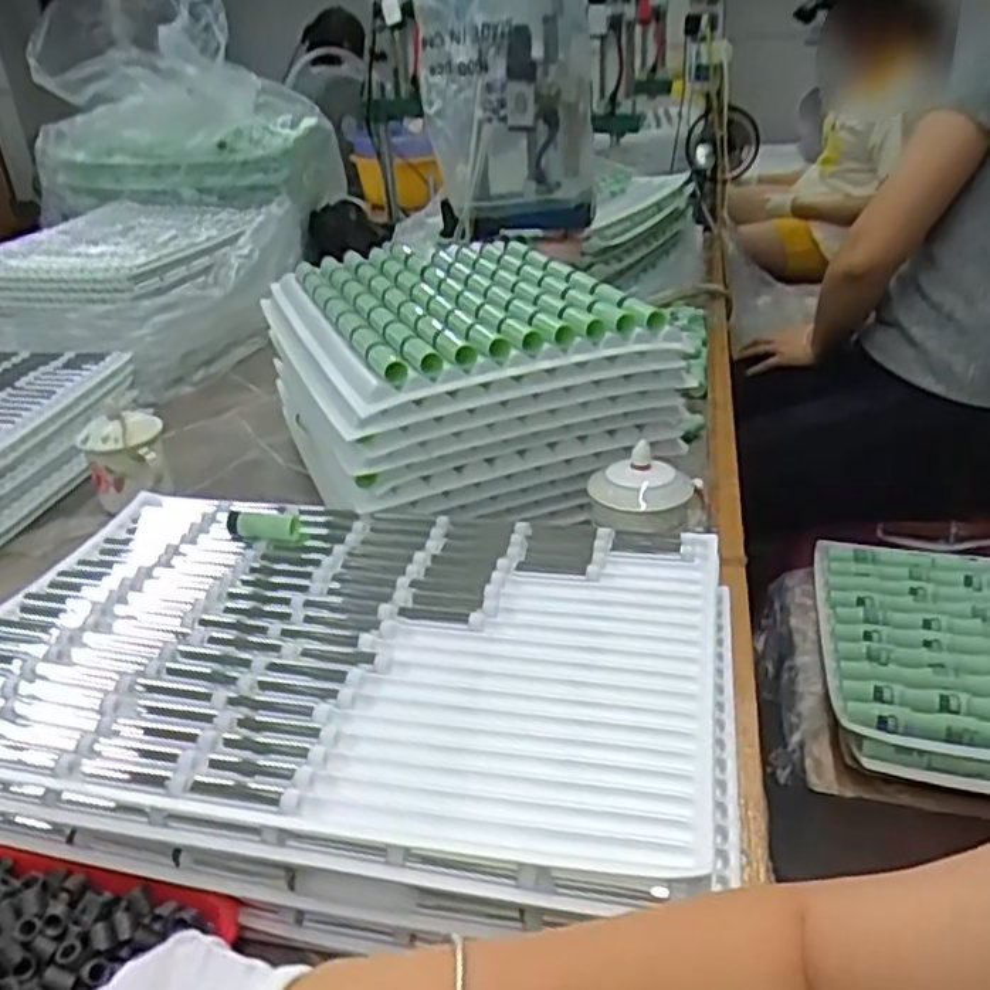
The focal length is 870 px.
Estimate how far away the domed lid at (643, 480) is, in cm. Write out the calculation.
Opposite edges: (587, 482), (702, 482)
Actual size ~ 9.6 cm
Apparent size = 702 - 587 = 115 px
Distance from the camera = focal length * actual size / apparent size = 870 * 9.6 / 115 = 72.6 cm
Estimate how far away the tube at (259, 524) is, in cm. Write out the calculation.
Opposite edges: (226, 525), (301, 525)
Actual size ~ 5.9 cm
Apparent size = 301 - 226 = 75 px
Distance from the camera = focal length * actual size / apparent size = 870 * 5.9 / 75 = 68.4 cm
